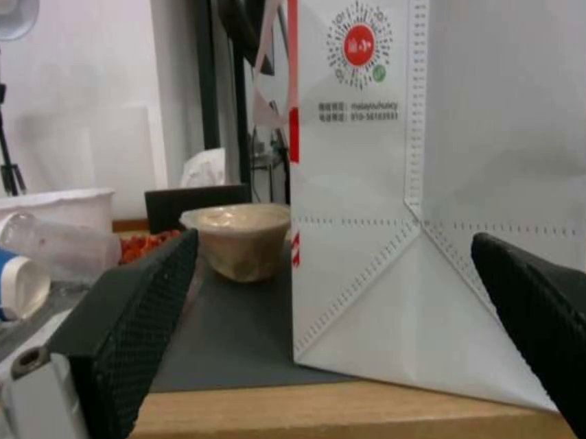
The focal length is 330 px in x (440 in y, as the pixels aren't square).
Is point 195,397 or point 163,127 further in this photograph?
point 163,127

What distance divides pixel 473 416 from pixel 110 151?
2.761ft

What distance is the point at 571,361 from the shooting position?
75 millimetres

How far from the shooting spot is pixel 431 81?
200 mm

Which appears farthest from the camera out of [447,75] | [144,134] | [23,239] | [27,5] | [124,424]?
[144,134]

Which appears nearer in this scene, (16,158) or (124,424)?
(124,424)

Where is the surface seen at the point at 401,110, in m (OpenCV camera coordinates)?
(0.069, -0.052, 0.208)

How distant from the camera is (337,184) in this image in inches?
8.96

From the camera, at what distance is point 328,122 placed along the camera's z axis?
225 millimetres

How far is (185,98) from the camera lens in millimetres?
962

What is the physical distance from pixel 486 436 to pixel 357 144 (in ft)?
0.510

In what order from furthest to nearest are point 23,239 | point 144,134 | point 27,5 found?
point 144,134 → point 27,5 → point 23,239

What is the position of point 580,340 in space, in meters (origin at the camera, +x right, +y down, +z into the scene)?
(0.066, 0.021, 0.072)

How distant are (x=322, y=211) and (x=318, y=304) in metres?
0.051

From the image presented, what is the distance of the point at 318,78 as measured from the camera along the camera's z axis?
22.4 cm

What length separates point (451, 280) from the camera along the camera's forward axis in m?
0.208

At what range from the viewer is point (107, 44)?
812mm

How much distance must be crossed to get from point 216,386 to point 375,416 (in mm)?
118

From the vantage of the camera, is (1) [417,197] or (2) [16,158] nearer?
(1) [417,197]

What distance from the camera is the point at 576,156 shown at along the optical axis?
17.1 centimetres

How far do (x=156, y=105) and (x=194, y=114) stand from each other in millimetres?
203

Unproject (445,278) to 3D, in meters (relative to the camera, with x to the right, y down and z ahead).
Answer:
(0.099, 0.029, 0.209)

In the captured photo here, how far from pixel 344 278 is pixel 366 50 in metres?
0.115
